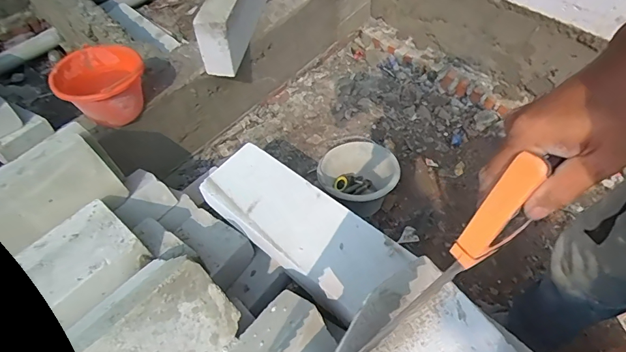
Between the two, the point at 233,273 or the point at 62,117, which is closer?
the point at 233,273

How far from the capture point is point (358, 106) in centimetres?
168.9

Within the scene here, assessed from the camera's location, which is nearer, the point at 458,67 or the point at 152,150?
the point at 152,150

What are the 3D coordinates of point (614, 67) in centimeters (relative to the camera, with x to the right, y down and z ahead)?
(20.1, -7.2, 26.7)

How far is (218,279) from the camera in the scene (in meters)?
1.039

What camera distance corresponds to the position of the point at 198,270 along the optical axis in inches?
29.66

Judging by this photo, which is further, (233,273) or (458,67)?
(458,67)

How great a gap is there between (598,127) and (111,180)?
0.992 metres

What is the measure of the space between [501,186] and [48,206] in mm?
964

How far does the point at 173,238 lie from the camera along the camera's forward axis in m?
0.977

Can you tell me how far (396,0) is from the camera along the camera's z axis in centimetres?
184.0

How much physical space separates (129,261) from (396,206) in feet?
2.736

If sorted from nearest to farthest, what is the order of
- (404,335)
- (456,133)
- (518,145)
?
(518,145), (404,335), (456,133)

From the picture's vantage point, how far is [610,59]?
0.277 m

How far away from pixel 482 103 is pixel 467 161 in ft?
1.058

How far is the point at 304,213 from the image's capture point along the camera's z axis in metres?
0.998

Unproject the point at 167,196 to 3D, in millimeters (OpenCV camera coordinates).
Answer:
(-400, 57, 1106)

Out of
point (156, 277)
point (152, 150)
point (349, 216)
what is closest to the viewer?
point (156, 277)

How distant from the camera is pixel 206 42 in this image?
118.2cm

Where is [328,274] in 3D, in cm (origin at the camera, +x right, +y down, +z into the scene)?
(3.6, 22.3, 91.3)

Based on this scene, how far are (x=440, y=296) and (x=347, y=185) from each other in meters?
0.844

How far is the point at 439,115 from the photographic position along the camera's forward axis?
1639 millimetres

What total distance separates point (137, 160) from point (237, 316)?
718 mm
